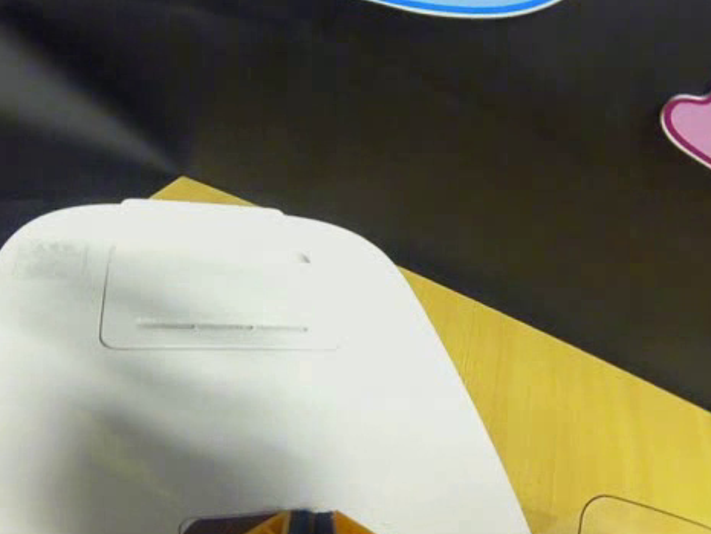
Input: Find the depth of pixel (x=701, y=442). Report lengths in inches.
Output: 21.7 in
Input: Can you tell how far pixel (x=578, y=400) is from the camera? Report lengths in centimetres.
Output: 54.2 cm
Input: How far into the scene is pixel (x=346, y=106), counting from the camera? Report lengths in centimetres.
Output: 44.1 cm
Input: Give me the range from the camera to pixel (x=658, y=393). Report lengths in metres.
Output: 0.605 m
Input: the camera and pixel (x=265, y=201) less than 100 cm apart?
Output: Yes
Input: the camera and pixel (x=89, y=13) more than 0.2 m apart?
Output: Yes
